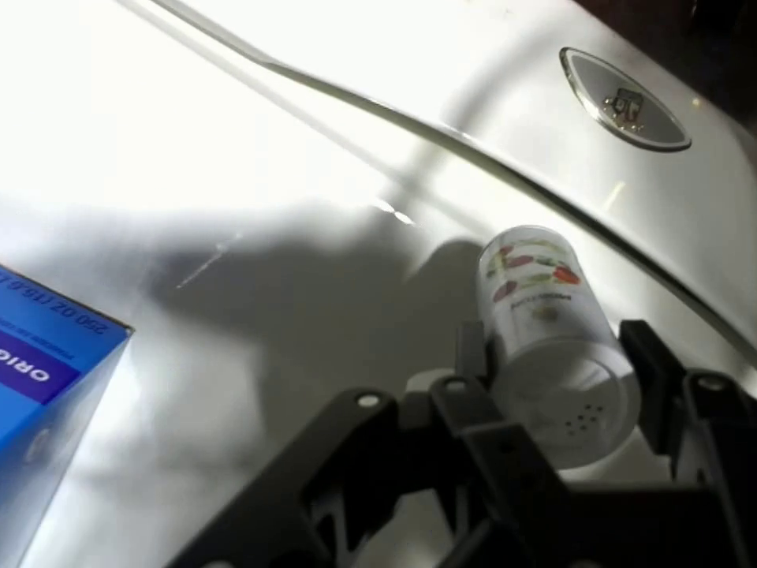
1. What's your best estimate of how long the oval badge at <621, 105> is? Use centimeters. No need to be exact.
roughly 10 centimeters
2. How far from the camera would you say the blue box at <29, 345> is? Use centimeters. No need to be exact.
roughly 25 centimeters
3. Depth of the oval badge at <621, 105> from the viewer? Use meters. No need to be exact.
roughly 0.37 meters
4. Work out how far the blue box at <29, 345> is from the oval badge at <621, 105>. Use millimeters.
roughly 344 millimeters
